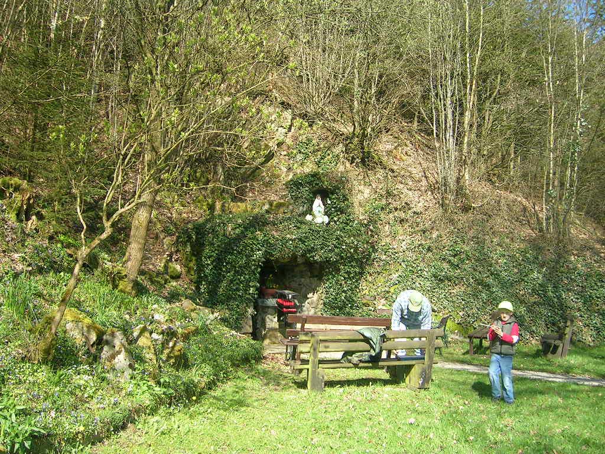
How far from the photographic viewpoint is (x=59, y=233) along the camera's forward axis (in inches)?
363

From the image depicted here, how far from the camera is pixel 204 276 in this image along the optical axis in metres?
12.0

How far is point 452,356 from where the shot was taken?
449 inches

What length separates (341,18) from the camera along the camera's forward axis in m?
16.9

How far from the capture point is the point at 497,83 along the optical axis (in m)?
18.1

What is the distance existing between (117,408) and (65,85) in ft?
24.4

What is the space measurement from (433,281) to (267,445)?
34.2ft

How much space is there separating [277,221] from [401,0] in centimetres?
1144

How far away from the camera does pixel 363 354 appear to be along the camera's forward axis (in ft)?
22.6

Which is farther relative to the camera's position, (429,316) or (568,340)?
(568,340)

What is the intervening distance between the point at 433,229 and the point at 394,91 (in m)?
5.95

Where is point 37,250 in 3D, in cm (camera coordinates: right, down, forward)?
(-458, 41, 791)

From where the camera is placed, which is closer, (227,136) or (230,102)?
(230,102)

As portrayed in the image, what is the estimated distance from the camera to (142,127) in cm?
670

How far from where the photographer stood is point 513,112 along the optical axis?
18.1 m

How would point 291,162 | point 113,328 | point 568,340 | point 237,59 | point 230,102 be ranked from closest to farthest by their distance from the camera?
point 113,328, point 230,102, point 237,59, point 568,340, point 291,162

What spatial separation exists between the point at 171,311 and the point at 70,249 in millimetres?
2272

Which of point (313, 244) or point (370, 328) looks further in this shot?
point (313, 244)

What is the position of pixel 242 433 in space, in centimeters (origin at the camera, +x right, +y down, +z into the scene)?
(-71, 242, 539)

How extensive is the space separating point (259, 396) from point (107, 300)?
300cm

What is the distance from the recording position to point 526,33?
18.5 meters

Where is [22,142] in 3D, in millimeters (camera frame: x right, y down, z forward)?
(-5954, -1804, 9742)

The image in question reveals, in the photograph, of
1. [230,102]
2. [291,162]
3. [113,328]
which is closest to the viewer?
[113,328]
